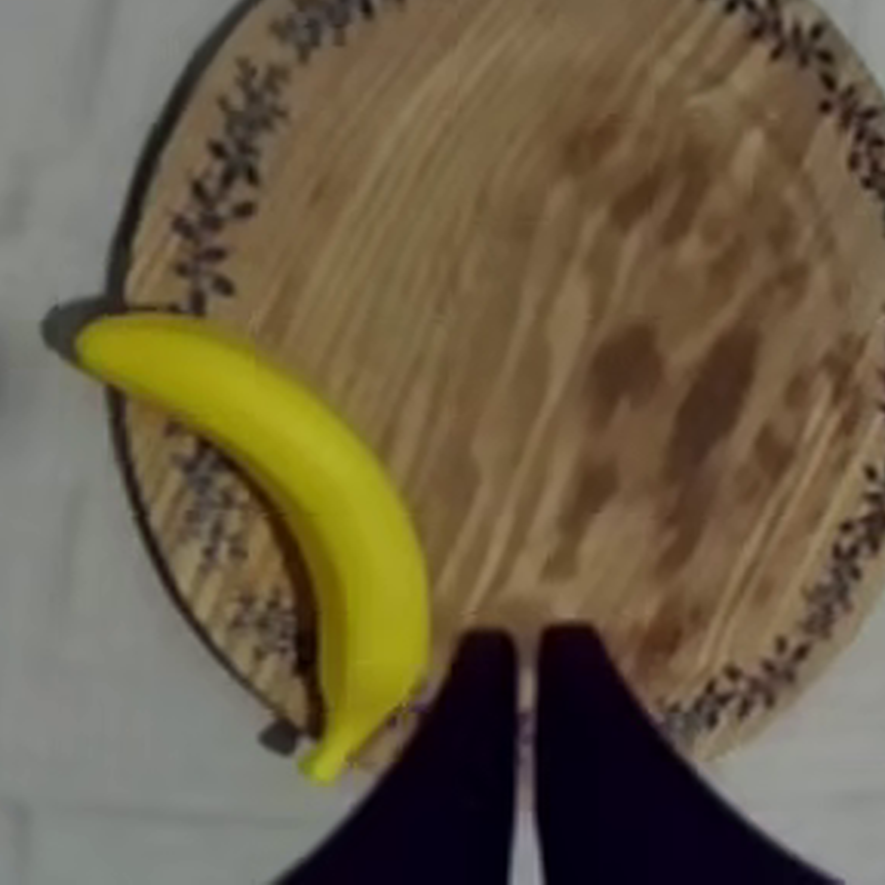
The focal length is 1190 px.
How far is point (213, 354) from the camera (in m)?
0.334
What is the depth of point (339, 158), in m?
0.382
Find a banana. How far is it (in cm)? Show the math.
Location: (173, 361)
Opposite edges: (176, 318), (394, 710)
Apparent span = √((394 − 176)² + (710 − 318)²) = 449 px
Actual span ≈ 13.6 cm
Depth = focal length × actual span ÷ apparent span = 1190 × 13.6 ÷ 449 = 36.0 cm
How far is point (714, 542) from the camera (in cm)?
42.6
